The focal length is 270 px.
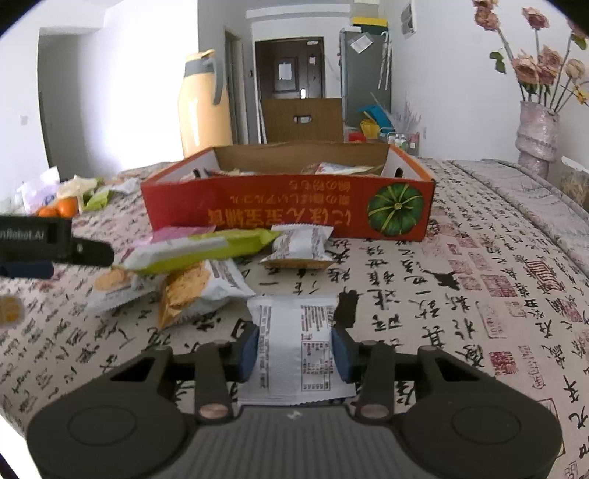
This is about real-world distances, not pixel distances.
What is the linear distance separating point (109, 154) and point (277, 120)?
9.315 ft

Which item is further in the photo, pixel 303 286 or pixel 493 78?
pixel 493 78

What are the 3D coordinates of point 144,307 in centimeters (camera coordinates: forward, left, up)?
(20.4, 12.8, -3.5)

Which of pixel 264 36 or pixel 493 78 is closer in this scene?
pixel 493 78

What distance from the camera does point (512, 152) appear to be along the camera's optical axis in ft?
2.35

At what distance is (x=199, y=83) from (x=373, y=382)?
2.334 feet

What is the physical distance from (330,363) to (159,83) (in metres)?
3.23

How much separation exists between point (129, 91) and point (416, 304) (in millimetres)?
3476

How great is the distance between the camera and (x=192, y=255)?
203 millimetres

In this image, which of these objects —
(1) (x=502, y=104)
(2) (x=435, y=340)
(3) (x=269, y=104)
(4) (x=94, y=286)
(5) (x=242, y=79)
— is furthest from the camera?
(5) (x=242, y=79)

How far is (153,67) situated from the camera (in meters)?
2.06

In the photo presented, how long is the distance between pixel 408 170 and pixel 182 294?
0.30 m

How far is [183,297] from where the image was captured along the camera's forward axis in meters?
0.18

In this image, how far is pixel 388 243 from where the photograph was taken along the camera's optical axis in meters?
0.28

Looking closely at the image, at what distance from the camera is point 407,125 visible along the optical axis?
2027 mm

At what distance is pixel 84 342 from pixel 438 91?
196.0 cm

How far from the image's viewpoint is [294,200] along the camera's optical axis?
26.5 cm

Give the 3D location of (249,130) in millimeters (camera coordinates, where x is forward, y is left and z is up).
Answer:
(3567, 666, 1944)

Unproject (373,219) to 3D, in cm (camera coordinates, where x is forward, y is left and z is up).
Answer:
(26.7, -7.8, 4.7)

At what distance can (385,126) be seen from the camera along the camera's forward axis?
2303mm

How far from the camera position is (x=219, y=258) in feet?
0.72

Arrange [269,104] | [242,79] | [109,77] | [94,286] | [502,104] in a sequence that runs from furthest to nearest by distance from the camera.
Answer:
[242,79] → [109,77] → [269,104] → [502,104] → [94,286]

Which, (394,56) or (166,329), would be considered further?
(394,56)
